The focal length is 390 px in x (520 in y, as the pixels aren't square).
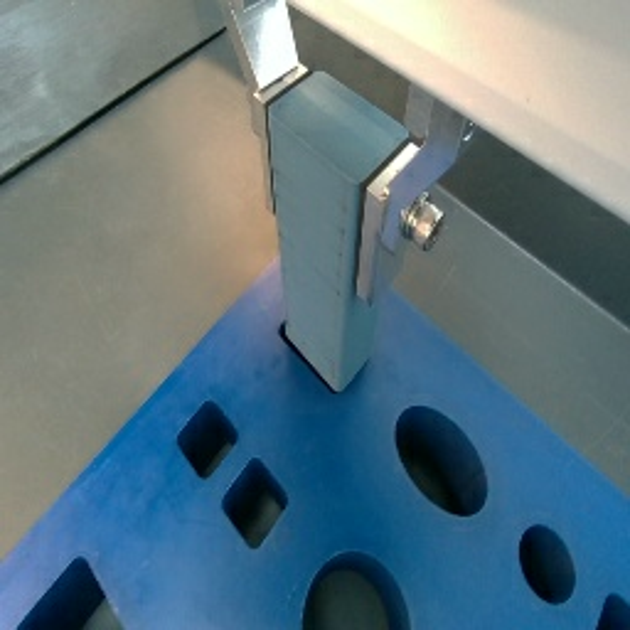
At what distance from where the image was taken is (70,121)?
1.134 feet

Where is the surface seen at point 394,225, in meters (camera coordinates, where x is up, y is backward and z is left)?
(0.019, -0.110, -0.025)

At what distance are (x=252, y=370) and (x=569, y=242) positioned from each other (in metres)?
0.232

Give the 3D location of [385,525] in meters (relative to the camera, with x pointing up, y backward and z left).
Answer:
(-0.068, -0.165, -0.033)

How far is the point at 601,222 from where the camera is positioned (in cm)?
25.0

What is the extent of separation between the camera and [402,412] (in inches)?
7.33

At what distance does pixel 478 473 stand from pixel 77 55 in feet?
1.342

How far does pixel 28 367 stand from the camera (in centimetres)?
25.1

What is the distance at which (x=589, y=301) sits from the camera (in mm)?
271

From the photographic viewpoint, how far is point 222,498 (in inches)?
6.69

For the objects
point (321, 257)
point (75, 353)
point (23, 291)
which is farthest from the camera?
point (23, 291)

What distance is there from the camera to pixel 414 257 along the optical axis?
28.8cm

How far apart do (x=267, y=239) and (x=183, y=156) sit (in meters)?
0.107

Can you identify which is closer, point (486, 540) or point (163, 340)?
point (486, 540)

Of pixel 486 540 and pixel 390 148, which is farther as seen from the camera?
pixel 486 540

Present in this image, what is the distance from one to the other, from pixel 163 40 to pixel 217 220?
18.7 cm

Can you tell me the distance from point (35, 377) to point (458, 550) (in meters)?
0.260

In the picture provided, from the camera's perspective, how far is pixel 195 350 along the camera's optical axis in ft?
0.658

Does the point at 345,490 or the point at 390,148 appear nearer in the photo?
the point at 390,148

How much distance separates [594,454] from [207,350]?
0.752ft

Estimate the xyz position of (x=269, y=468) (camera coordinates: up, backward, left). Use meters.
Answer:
(-0.053, -0.175, 0.018)

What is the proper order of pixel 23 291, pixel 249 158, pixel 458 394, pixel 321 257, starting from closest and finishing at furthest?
pixel 321 257, pixel 458 394, pixel 23 291, pixel 249 158

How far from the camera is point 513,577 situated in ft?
0.512
